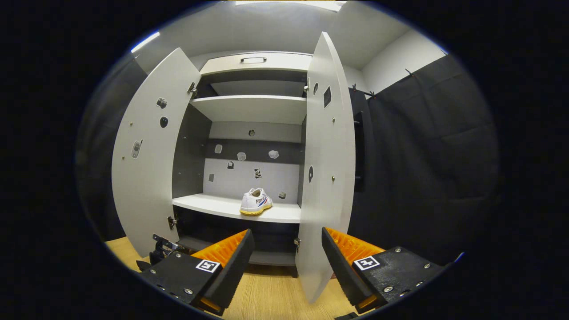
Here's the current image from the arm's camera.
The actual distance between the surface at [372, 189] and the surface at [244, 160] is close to 83.5 centimeters.
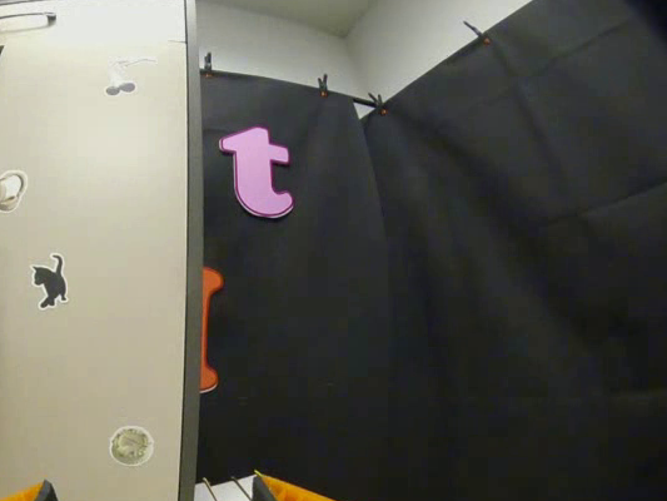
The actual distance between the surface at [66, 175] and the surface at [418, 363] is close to 85.6 centimeters.
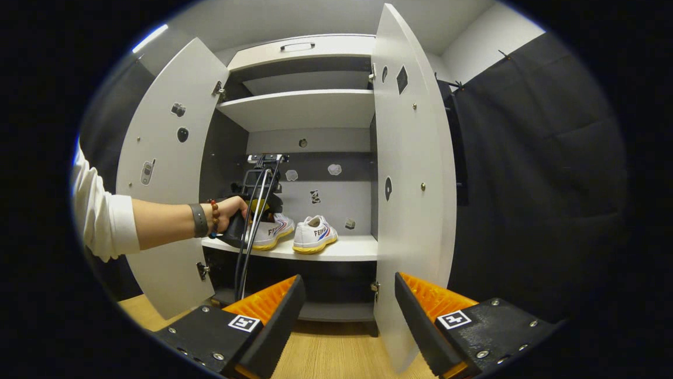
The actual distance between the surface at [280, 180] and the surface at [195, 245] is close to 43.4 centimeters.
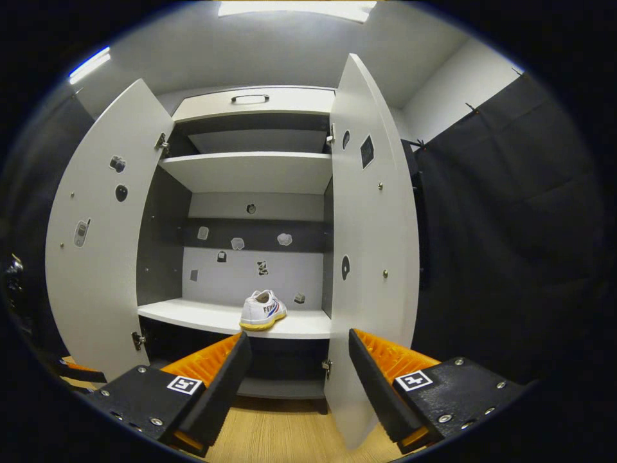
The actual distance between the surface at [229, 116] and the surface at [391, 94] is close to 190.7 centimeters.
